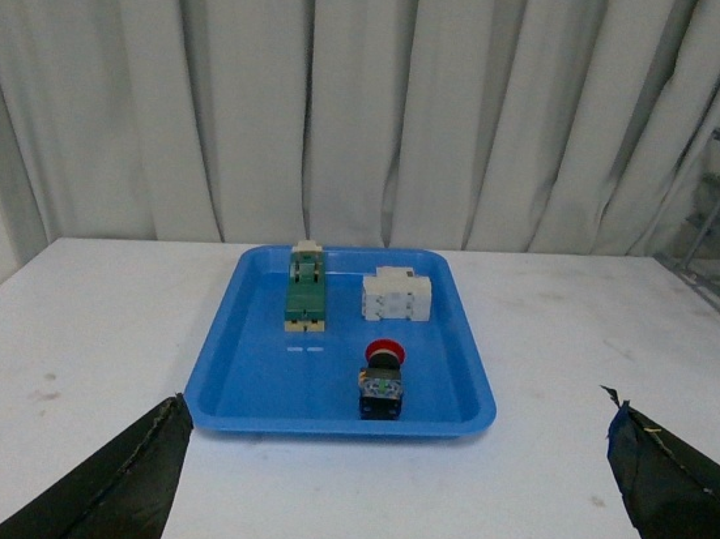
Range to the spot at 354,478?
(A) 25.2 centimeters (B) 63.4 centimeters (C) 100.6 centimeters (D) 40.0 centimeters
Answer: D
Checking: how far is the spot at 194,59 from my camera right now?
(A) 61.6 centimeters (B) 40.5 centimeters
Answer: A
Checking: how far is the spot at 490,456 from my camera right now?
(A) 169.2 centimeters (B) 42.6 centimeters (C) 21.3 centimeters (D) 84.9 centimeters
Answer: B
Report the depth value at the spot at 374,269.
(A) 68.1 centimeters (B) 33.8 centimeters
Answer: A
